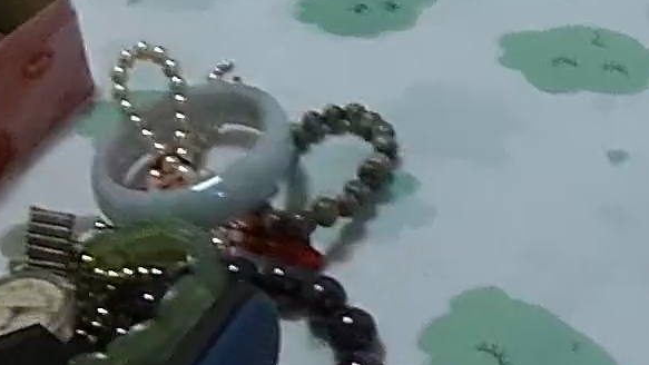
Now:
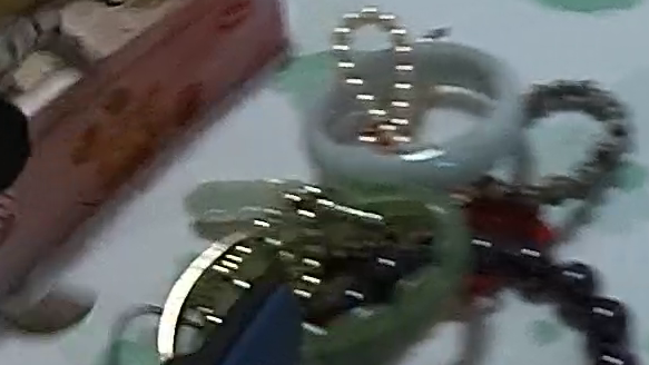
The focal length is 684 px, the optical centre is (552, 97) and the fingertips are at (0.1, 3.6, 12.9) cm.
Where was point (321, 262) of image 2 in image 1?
[106, 295]
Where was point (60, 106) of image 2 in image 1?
out of view
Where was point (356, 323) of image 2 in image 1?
[129, 349]
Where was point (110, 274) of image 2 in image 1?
out of view
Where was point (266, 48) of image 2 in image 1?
[71, 95]
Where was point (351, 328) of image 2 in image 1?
[126, 354]
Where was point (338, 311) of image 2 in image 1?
[113, 339]
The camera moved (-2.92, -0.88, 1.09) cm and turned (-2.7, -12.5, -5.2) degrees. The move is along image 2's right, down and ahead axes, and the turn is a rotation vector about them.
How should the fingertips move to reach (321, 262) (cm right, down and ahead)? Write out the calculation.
In image 1: (106, 295)
Lens distortion: too large to triangulate
Estimated depth: about 17.6 cm
Right of the camera: about -6.3 cm
Down from the camera: about 4.5 cm
From the fingertips = (right, down, depth) - fingertips = (-6.3, 4.5, 17.6) - (0.1, 3.6, 12.9) = (-6.4, 0.9, 4.7) cm
Is that point where the fingertips would close? no
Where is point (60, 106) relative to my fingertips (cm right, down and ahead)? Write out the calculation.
In image 1: out of view, so can't triangulate
Estimated depth: about 18.0 cm
Right of the camera: about -16.0 cm
Down from the camera: about 0.3 cm
From the fingertips = (right, down, depth) - fingertips = (-16.0, 0.3, 18.0) - (0.1, 3.6, 12.9) = (-16.1, -3.3, 5.1) cm
Is that point where the fingertips would close? no
